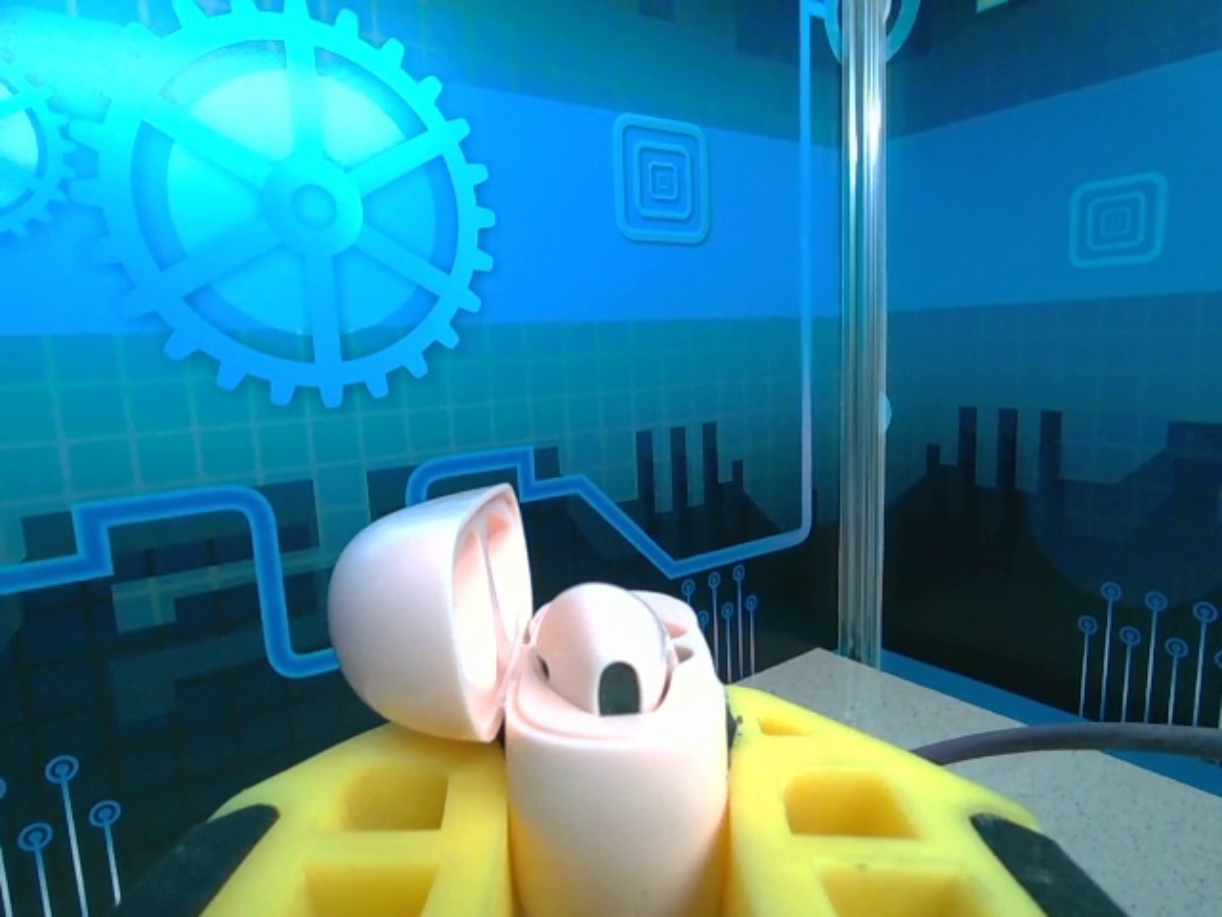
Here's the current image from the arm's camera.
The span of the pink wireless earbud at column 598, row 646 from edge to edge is 13 mm.
